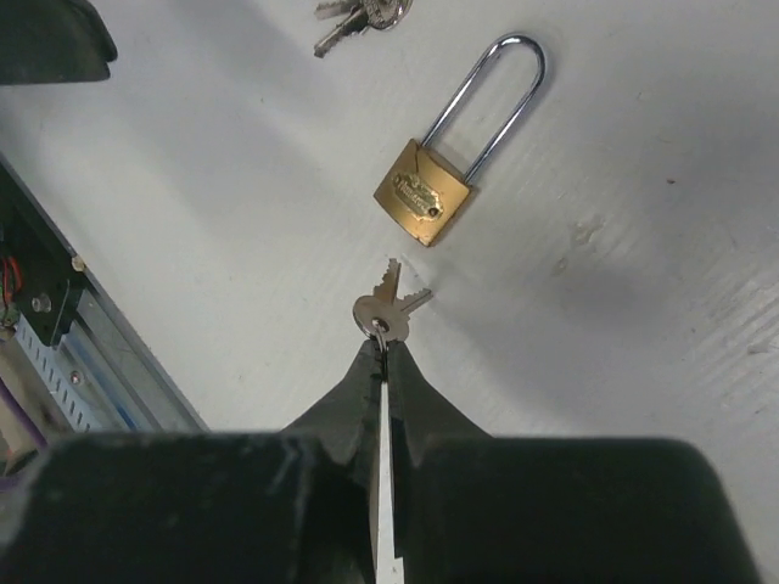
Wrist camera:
What's the distance to the small silver key seen at 382,315 from the camera position in cm? Format: JSON
=> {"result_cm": 15.9}
Distance of the small silver key seen at 382,315 relative to the brass padlock seen at 422,191 in cm? Format: JSON
=> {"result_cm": 4.5}
Estimate depth: the brass padlock. In cm, please. Format: JSON
=> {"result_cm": 16.4}
Looking at this picture, how long is the brass padlock in cm? Format: JSON
=> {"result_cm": 7.2}
